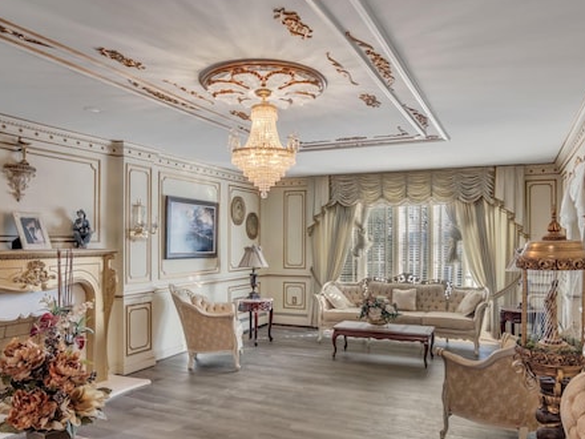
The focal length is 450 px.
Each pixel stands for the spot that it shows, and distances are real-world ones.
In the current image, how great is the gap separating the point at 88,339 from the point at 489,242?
5653 millimetres

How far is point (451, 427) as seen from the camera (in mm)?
3783

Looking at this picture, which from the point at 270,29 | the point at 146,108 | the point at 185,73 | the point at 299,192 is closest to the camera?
the point at 270,29

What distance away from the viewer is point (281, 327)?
8.24 metres

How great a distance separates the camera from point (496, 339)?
679cm

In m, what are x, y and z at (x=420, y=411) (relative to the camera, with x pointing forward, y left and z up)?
(4.14, -1.19, -1.77)

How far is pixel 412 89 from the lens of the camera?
324cm

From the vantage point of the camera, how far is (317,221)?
822cm

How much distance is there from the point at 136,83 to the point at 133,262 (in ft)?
9.68

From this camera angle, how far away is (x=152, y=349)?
19.7 ft

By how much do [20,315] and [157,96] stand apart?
98.6 inches

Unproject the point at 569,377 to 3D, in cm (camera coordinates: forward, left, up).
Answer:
(259, -165, -93)

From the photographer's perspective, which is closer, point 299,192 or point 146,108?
point 146,108

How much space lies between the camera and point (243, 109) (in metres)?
4.06

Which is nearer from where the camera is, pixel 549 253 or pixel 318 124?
pixel 549 253

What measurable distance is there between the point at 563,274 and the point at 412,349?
2.81 m

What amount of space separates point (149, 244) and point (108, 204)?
744 mm

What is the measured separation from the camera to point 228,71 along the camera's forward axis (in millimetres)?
2988

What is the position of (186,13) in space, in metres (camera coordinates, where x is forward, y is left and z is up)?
(2.24, 0.51, 1.00)

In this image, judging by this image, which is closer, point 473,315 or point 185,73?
point 185,73

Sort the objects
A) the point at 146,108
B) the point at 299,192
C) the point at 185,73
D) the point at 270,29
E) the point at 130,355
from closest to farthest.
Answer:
the point at 270,29, the point at 185,73, the point at 146,108, the point at 130,355, the point at 299,192

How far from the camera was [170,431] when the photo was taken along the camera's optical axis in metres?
3.86

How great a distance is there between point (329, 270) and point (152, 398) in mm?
4063
